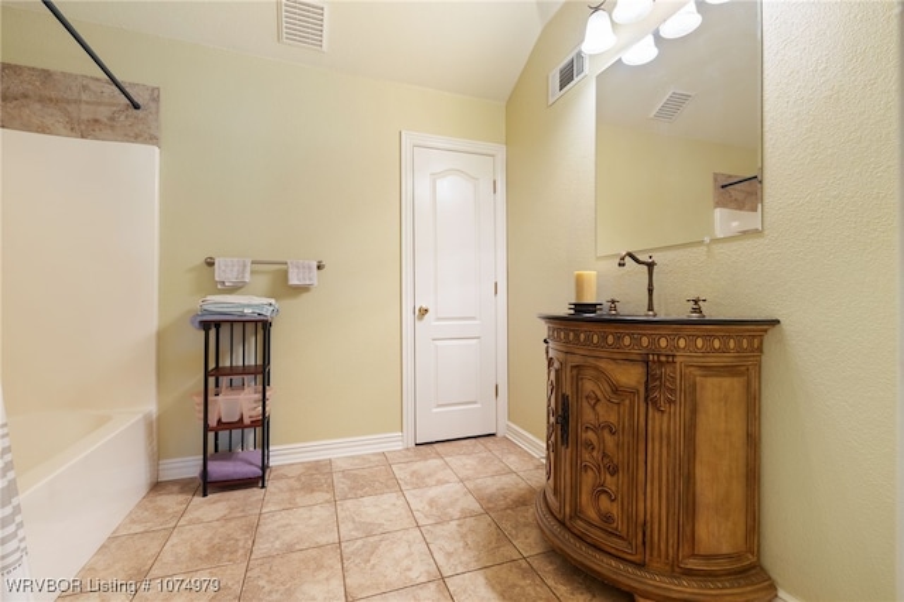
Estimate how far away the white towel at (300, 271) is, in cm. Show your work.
Opposite edges: (287, 272), (317, 272)
True span ≈ 18.5 cm
Span in the image = 317 − 287 = 30 px
Focal length ≈ 370 px
Distance = focal length × true span ÷ span in the image = 370 × 18.5 ÷ 30 = 228.2 cm
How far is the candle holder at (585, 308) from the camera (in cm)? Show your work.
Opposite edges: (568, 308), (603, 308)
True span ≈ 15.1 cm
Span in the image = 603 − 568 = 35 px
Distance = focal length × true span ÷ span in the image = 370 × 15.1 ÷ 35 = 159.6 cm
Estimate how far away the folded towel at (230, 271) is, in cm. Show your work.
Opposite edges: (214, 272), (250, 272)
True span ≈ 20.8 cm
Span in the image = 250 − 214 = 36 px
Distance = focal length × true span ÷ span in the image = 370 × 20.8 ÷ 36 = 213.8 cm
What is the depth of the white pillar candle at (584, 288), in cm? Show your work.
Opposite edges: (585, 270), (585, 302)
True span ≈ 14.3 cm
Span in the image = 302 − 270 = 32 px
Distance = focal length × true span ÷ span in the image = 370 × 14.3 ÷ 32 = 165.3 cm
